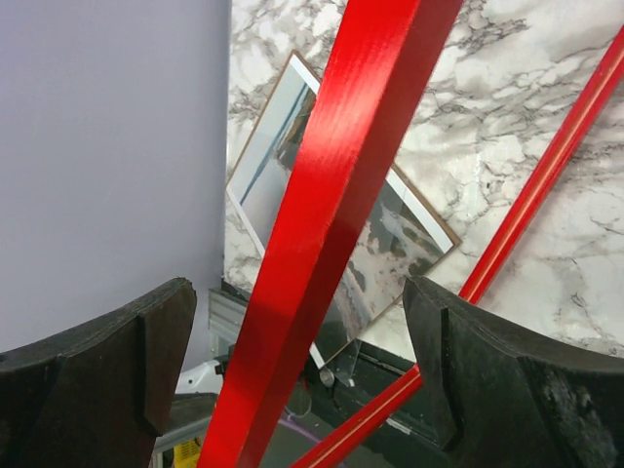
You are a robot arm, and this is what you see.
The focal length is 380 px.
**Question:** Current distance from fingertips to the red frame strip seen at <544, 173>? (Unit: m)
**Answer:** 0.273 meters

